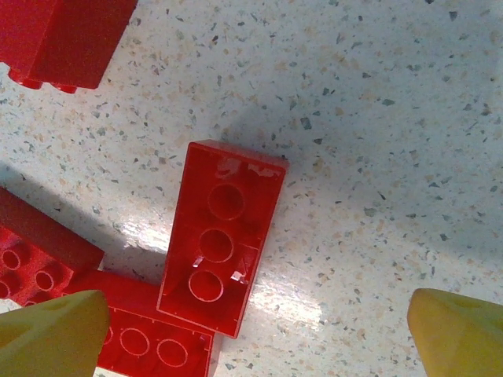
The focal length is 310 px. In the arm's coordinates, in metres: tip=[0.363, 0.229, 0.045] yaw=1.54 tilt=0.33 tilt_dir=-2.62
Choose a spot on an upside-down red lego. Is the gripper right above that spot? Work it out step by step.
Upside-down red lego: pixel (224, 247)
Spot straight below the gripper: (270, 262)
Offset right in the image ~ -0.013 m
Offset up in the image ~ 0.013 m
Image right, in the arm's axes = (cos(yaw), sin(yaw)) = (cos(1.54), sin(1.54)) = (0.031, 1.000)
Image up, in the arm's axes = (-sin(yaw), cos(yaw)) = (-1.000, 0.031)
Move = offset right * image right + offset up * image up = -0.013 * (0.031, 1.000) + 0.013 * (-1.000, 0.031) = (-0.013, -0.013) m
Goal = tip + move = (0.363, 0.229) + (-0.013, -0.013) = (0.350, 0.216) m
Length of the move = sqrt((-0.013)**2 + (-0.013)**2) = 0.018 m
Lined up (within 0.02 m)? 0.018 < 0.02, so yes
